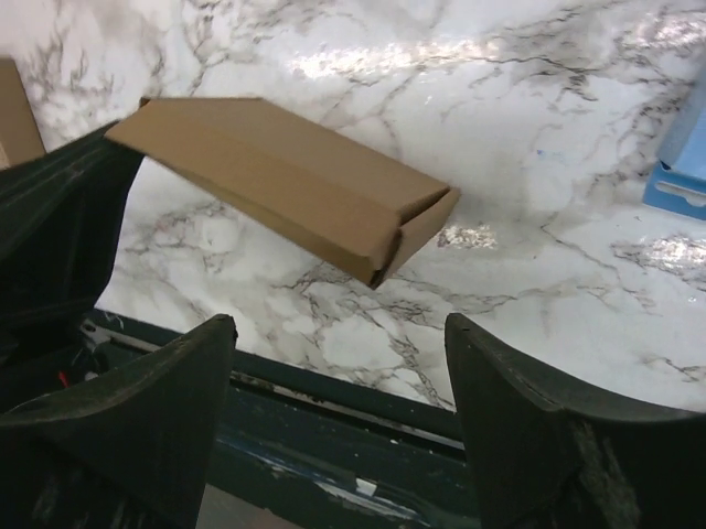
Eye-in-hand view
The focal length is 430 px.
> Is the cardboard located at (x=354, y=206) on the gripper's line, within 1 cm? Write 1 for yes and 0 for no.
0
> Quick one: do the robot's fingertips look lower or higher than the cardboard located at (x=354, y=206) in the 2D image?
In the 2D image, the robot's fingertips appear lower than the cardboard located at (x=354, y=206).
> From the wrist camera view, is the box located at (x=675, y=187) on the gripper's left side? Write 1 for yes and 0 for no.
0
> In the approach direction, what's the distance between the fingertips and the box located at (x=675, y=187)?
The box located at (x=675, y=187) is 5.3 cm ahead.
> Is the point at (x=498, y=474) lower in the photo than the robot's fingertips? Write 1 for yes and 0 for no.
1.
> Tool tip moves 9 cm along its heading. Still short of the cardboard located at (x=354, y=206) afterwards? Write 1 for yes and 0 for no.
0
